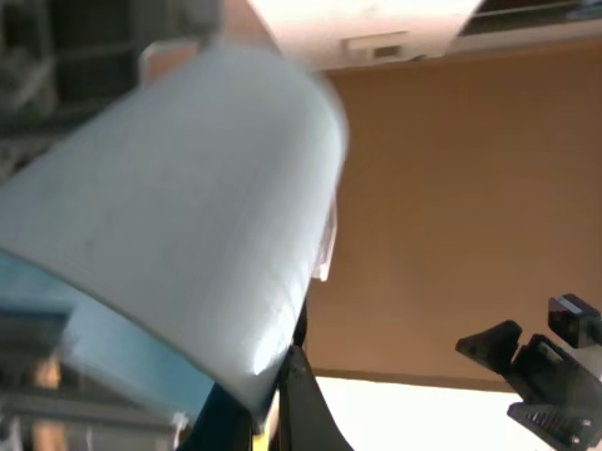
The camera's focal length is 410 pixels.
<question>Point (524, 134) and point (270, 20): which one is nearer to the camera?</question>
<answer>Point (270, 20).</answer>
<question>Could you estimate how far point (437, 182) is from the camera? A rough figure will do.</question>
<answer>106 cm.</answer>
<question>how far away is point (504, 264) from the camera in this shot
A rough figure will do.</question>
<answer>105 cm.</answer>
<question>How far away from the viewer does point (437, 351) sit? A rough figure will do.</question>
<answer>110 cm.</answer>
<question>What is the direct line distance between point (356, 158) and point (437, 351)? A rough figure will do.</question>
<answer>55 cm.</answer>
